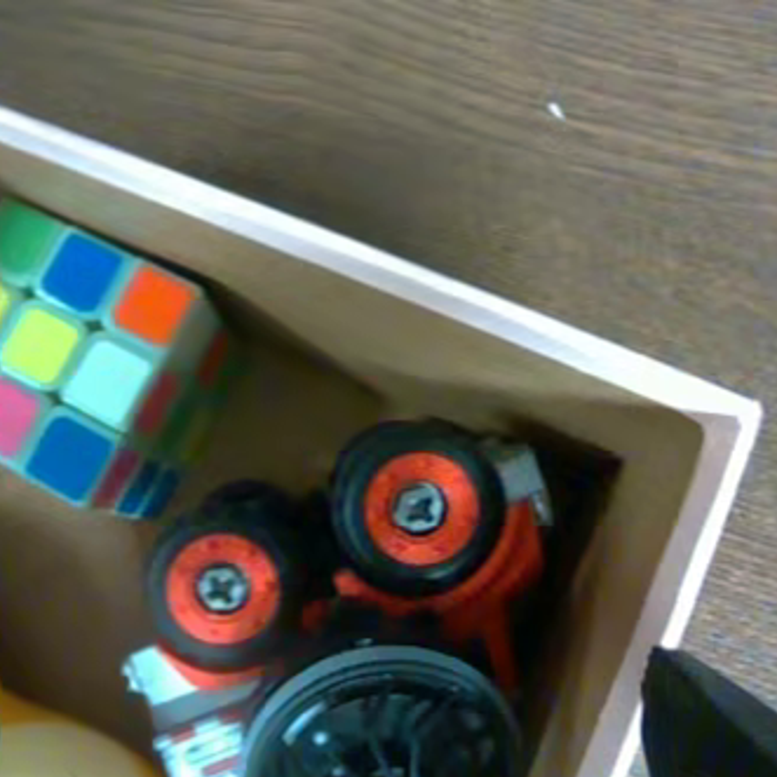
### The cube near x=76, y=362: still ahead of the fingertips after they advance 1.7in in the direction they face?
Yes.

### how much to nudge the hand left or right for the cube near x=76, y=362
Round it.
Lining my fingers up with the cube near x=76, y=362 takes a sideways move of 2in left.

